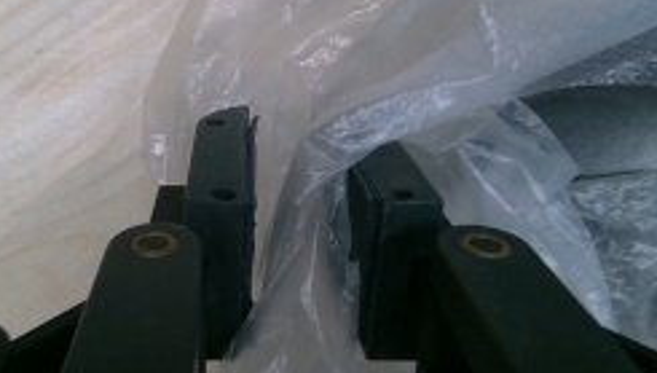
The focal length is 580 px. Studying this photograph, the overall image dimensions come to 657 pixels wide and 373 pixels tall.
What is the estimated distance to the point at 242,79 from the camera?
0.402 ft

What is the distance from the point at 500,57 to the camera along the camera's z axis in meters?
0.13

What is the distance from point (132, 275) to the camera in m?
0.07

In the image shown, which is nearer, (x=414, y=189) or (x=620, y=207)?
(x=414, y=189)

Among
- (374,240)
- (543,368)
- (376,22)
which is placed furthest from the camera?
(376,22)

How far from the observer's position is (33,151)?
127mm

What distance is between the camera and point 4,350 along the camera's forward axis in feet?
0.19

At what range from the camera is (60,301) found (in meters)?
0.12

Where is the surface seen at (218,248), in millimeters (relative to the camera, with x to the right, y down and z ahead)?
(-16, 9, 82)

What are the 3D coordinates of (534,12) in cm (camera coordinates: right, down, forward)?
(4.4, -3.8, 13.0)

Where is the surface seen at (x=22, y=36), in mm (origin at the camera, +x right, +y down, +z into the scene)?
(-73, -36, 130)

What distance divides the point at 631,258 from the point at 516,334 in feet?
0.28

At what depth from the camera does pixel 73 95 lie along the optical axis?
0.13 meters

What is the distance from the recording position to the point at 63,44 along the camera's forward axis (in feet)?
0.43

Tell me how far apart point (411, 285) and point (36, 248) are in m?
0.09

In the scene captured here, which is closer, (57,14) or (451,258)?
(451,258)

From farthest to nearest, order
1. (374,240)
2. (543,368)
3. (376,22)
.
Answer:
(376,22), (374,240), (543,368)

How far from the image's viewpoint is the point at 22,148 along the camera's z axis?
0.417 feet

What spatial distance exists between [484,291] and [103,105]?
0.323ft

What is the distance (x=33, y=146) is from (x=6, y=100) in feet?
0.04

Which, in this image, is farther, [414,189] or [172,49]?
[172,49]

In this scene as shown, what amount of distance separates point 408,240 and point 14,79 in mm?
101

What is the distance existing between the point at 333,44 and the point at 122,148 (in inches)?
2.14
